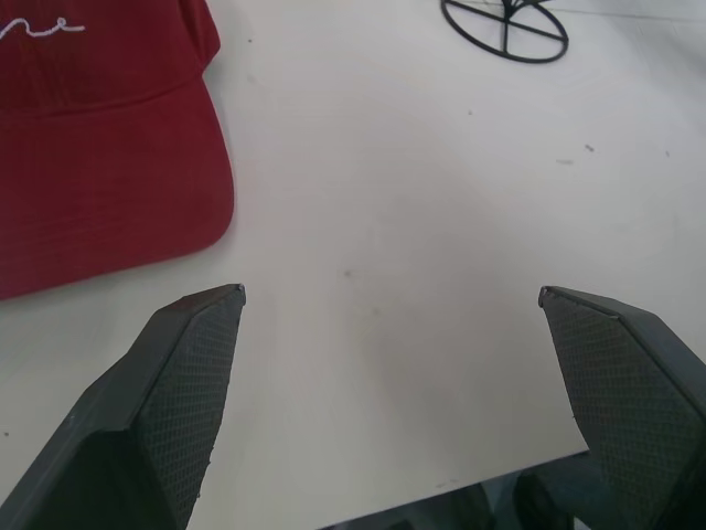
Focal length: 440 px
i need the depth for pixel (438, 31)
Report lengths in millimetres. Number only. 366
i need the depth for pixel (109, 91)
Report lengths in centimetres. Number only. 22.1
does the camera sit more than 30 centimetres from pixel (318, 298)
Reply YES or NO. NO
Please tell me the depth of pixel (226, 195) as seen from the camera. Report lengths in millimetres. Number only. 227
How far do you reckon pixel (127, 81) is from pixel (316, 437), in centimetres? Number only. 20.3
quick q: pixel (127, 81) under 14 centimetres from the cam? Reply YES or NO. NO
